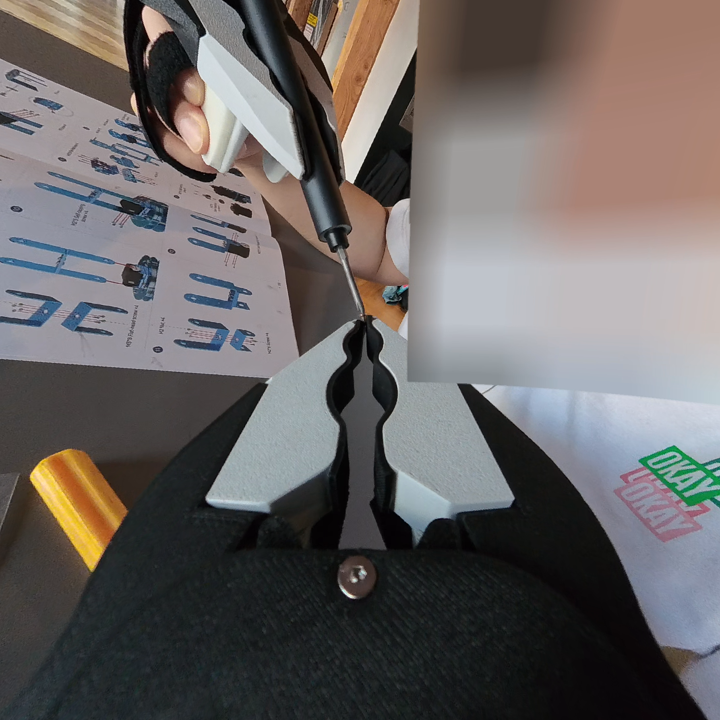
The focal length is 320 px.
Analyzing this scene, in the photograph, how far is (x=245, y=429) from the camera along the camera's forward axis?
0.082m

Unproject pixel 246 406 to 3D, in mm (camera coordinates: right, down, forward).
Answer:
(-31, 13, 89)

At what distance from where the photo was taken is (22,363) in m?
0.163

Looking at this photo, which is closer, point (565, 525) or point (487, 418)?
point (565, 525)

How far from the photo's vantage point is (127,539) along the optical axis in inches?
2.40

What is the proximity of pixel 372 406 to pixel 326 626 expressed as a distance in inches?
8.45

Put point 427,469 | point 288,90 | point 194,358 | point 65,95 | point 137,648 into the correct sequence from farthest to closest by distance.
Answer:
point 65,95
point 194,358
point 288,90
point 427,469
point 137,648

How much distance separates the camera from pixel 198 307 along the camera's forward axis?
0.238 meters

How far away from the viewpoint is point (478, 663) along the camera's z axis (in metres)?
0.043

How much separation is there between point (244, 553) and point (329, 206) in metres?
0.132

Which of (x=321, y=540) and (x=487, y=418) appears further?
(x=321, y=540)

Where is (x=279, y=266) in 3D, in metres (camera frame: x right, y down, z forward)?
(-0.079, -0.091, 0.315)

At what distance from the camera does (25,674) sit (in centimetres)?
10.6

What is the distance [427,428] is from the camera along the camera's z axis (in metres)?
0.081

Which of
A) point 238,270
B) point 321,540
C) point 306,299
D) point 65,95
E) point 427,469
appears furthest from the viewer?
point 65,95

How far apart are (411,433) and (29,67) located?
0.591m

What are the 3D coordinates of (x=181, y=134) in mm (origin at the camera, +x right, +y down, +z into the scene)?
(-92, -117, 166)

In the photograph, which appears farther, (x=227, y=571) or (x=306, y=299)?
(x=306, y=299)

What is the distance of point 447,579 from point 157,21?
0.247 m

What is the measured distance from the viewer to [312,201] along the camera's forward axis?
5.63 inches

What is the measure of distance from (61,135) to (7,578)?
14.81 inches

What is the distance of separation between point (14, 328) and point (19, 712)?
0.195 metres

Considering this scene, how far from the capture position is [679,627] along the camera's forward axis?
0.175 meters
